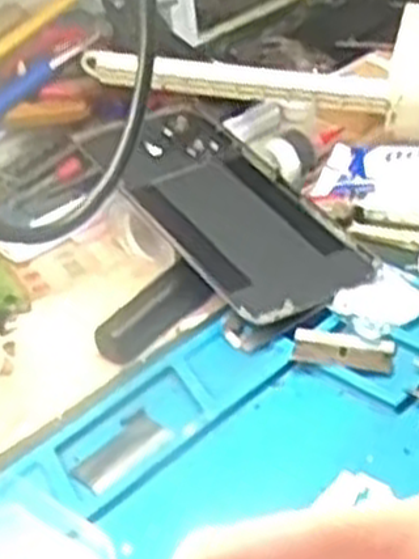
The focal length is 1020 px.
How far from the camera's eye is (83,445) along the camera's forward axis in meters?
0.376

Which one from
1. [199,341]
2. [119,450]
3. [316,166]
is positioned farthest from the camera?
[316,166]

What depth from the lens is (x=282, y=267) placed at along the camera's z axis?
0.434 meters

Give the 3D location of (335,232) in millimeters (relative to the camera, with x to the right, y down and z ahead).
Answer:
(56, -21, 455)

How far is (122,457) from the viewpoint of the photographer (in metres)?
0.371

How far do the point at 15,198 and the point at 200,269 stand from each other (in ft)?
0.469

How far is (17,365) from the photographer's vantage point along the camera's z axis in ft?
1.383

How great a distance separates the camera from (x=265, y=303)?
0.420 m

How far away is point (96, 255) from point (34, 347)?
0.069 m

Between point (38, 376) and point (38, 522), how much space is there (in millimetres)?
93

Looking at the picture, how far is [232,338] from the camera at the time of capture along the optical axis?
1.359 feet

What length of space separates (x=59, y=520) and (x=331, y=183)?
0.239 metres

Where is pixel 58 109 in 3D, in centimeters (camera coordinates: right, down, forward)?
(-8.0, -9.0, 55.3)

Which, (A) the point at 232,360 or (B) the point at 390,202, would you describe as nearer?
(A) the point at 232,360

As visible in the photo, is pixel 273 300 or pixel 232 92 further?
pixel 232 92

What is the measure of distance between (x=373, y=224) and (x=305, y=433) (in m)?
0.136

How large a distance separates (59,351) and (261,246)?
0.097 metres

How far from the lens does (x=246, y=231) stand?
45.0 centimetres

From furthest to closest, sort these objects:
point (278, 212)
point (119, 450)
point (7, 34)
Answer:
point (7, 34)
point (278, 212)
point (119, 450)

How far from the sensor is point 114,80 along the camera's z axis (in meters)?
0.554

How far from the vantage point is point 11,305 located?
17.94 inches

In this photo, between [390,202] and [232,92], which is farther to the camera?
[232,92]

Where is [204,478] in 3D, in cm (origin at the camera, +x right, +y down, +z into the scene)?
(-0.2, 7.0, 35.6)
